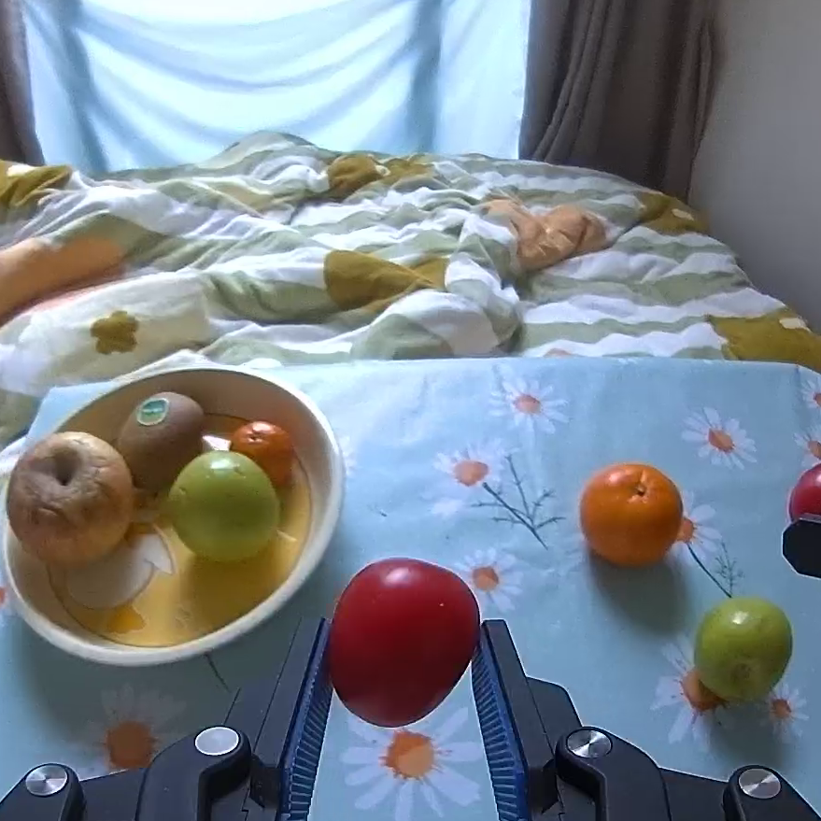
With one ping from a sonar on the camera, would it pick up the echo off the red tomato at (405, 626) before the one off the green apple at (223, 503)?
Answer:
Yes
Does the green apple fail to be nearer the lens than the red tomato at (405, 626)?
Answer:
Yes
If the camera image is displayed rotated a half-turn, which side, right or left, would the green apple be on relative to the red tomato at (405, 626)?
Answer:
Right
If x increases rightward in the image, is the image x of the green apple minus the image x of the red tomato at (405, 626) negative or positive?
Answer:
Negative
